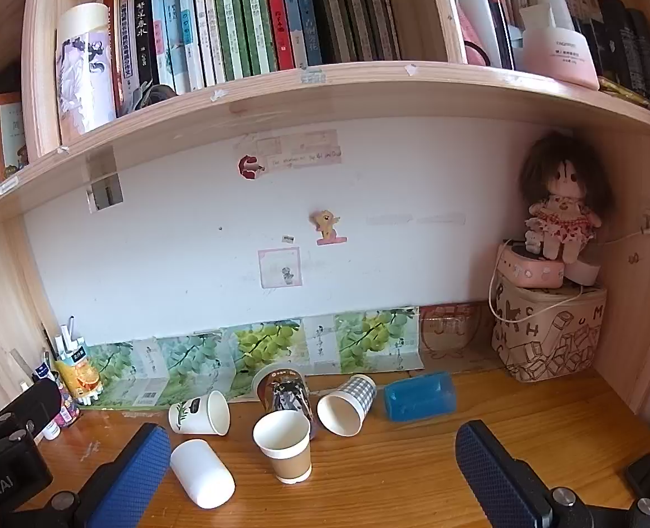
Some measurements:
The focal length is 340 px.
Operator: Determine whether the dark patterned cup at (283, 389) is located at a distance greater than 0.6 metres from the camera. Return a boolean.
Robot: false
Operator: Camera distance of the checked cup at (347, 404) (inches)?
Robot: around 17.9 inches
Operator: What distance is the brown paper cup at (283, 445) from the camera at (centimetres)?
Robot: around 38.6 centimetres
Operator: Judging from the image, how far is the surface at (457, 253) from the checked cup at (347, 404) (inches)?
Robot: around 12.9 inches
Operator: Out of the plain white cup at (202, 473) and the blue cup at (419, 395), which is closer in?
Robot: the plain white cup
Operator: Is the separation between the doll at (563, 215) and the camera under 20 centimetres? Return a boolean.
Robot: false
